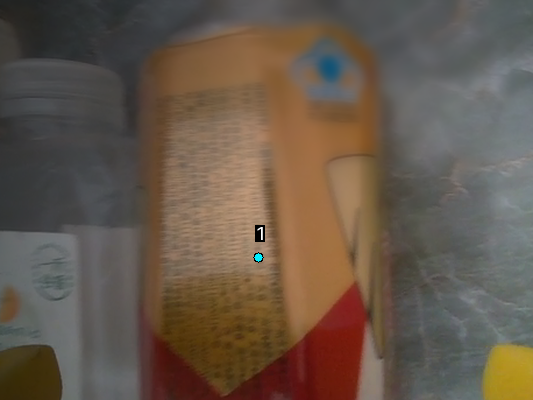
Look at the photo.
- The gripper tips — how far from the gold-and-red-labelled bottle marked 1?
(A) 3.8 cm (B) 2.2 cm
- B
